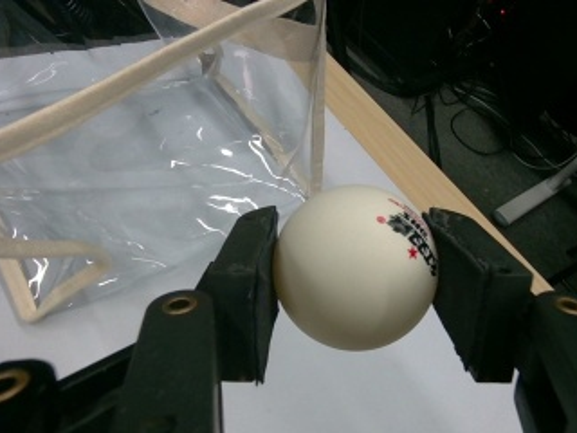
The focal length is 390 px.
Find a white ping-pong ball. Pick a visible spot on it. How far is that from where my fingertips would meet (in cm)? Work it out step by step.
Where the fingertips would meet: at (351, 239), depth ≈ 11.2 cm
White ping-pong ball: at (354, 255), depth ≈ 8.0 cm
Ahead = object depth - fingertip depth = 8.0 - 11.2 = -3.2 cm
Right of the fingertips ≈ -0.2 cm
Down from the fingertips ≈ 0.1 cm
Straight-line distance = √(ahead² + right² + down²) = √((-3.2)² + (-0.2)² + 0.1²) = 3.2 cm
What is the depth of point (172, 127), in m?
0.387
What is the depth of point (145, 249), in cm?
30.9
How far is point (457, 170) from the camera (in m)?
1.488
